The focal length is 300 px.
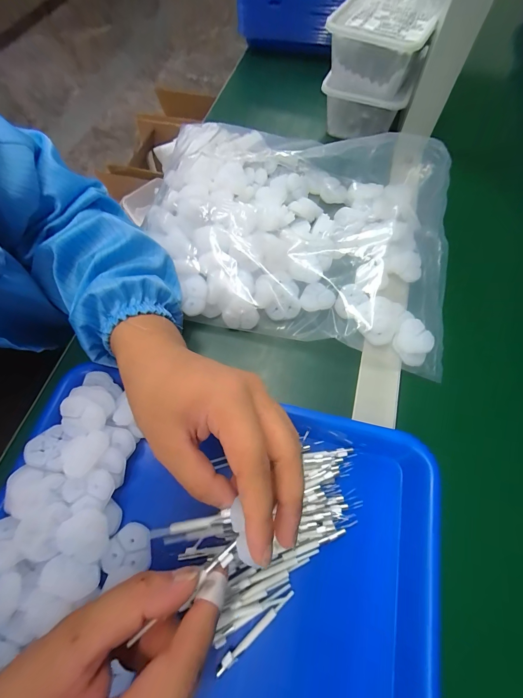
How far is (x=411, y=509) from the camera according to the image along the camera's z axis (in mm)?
259

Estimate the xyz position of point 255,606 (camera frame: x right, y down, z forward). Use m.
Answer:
(-0.004, 0.186, 0.217)

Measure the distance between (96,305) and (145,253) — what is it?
0.244 ft

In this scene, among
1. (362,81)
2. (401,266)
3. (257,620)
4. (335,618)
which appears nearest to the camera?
(257,620)

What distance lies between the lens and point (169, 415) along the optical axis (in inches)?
7.39

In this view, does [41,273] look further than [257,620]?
Yes

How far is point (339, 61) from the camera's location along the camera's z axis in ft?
1.23

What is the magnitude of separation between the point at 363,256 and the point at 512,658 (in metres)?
0.76

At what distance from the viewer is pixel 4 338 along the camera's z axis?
0.24 m

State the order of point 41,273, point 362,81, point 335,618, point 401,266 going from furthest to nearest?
1. point 362,81
2. point 401,266
3. point 41,273
4. point 335,618

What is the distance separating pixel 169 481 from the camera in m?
0.27

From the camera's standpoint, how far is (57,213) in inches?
10.51

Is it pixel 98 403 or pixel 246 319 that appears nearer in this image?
pixel 98 403

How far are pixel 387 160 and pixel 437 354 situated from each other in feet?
0.75

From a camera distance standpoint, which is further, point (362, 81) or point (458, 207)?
point (458, 207)

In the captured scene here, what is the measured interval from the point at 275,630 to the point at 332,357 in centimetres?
23.9

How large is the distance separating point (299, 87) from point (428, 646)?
2.367ft

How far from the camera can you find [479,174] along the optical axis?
731 mm

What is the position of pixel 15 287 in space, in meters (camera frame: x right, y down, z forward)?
(-0.205, -0.051, 0.250)

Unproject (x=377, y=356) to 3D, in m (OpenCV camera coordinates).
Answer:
(0.118, 0.008, 0.306)

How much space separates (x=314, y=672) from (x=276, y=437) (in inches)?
7.92

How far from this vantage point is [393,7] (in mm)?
343

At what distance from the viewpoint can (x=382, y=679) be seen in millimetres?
224
